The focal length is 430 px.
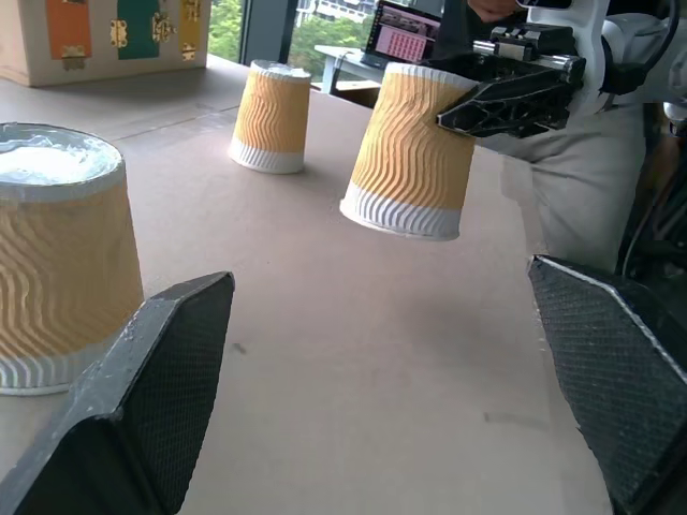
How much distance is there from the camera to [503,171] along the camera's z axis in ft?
2.266

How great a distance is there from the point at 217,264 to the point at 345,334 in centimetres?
8.9

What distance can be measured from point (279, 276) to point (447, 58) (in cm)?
17.8

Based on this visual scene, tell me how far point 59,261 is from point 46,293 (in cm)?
1.3

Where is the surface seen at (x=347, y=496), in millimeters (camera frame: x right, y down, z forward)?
(0, 89, 158)

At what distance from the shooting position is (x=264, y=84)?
0.357m

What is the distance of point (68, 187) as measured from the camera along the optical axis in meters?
0.135

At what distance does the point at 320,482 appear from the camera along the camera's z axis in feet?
0.526

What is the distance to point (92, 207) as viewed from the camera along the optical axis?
0.145 m

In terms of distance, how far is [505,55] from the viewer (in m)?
0.260

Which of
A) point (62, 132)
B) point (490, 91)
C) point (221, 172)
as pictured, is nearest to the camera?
point (62, 132)

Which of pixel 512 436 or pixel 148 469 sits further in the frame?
pixel 512 436

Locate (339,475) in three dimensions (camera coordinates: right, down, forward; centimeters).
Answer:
(-0.2, 8.5, 16.4)

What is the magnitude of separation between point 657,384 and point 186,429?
0.074 metres

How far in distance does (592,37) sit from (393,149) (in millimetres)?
133

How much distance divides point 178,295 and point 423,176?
0.198 meters

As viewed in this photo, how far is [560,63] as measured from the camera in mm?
239

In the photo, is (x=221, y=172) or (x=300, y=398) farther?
(x=221, y=172)

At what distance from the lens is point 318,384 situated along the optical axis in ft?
0.655

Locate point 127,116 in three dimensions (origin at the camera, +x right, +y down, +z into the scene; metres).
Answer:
(-0.215, -0.141, 0.412)

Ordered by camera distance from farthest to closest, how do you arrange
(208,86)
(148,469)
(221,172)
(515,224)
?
(208,86), (515,224), (221,172), (148,469)

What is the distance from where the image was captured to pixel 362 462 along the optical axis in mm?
172
